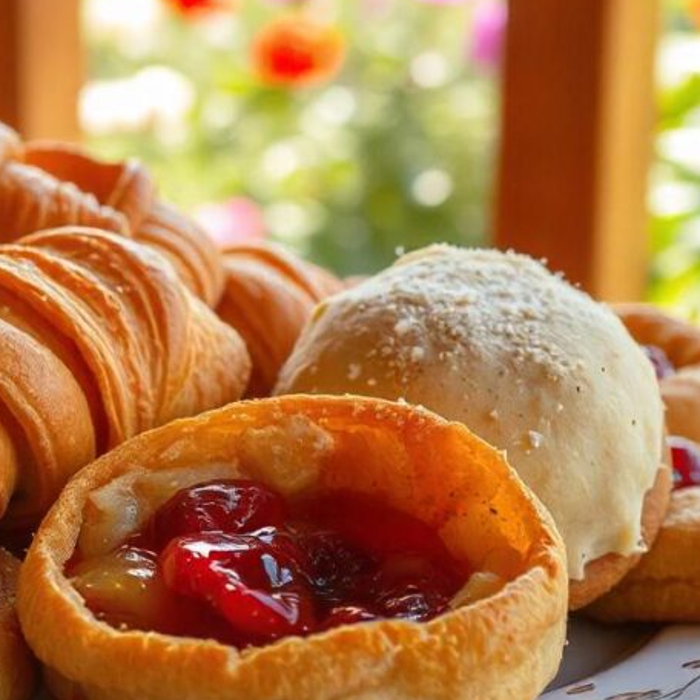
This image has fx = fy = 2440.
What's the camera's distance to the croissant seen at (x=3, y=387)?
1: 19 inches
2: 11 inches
1

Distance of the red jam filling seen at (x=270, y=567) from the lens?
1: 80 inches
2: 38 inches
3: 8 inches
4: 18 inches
4

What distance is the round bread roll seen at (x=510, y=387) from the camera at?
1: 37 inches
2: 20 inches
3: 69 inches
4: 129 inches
2

